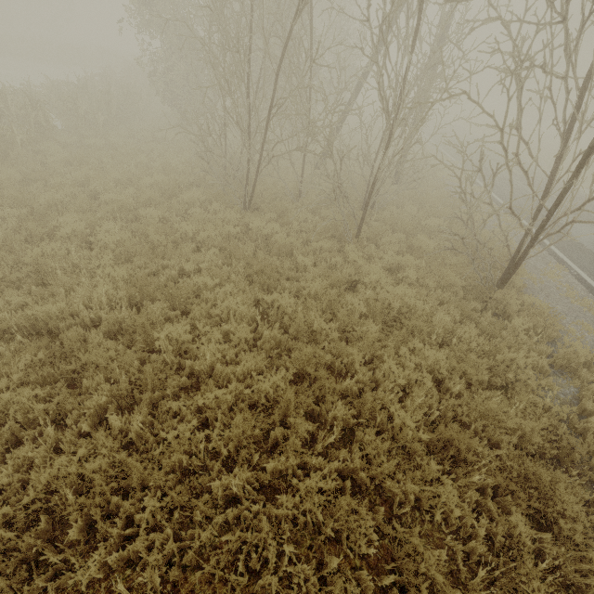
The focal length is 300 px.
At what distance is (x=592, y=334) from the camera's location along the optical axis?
7.03m

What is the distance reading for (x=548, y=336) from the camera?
6555mm

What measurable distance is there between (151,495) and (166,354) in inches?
78.2

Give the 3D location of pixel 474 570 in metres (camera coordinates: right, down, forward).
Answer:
(2.09, 3.22, 3.50)

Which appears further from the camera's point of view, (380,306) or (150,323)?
(380,306)

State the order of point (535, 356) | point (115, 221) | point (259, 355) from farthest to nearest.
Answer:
point (115, 221)
point (535, 356)
point (259, 355)

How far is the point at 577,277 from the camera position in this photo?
904 centimetres

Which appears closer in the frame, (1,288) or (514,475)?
(514,475)

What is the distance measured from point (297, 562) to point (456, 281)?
22.2 feet

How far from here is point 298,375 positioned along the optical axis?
17.2ft

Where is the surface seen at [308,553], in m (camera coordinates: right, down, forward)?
(0.13, 2.94, 3.40)

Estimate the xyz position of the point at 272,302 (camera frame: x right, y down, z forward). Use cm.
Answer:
(-55, 11, 664)

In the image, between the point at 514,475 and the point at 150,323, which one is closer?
the point at 514,475

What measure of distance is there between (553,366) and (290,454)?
5.86m

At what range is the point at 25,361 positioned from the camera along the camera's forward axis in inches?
159

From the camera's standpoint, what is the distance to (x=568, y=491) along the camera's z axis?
393 centimetres

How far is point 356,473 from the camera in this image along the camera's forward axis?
3.98m

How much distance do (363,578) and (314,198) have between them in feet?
33.6

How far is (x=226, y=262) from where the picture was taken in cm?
710

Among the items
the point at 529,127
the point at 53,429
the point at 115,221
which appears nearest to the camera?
the point at 53,429

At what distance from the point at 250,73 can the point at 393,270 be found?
6140 millimetres

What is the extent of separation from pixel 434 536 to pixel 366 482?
3.46ft

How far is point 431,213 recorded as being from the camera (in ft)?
35.2
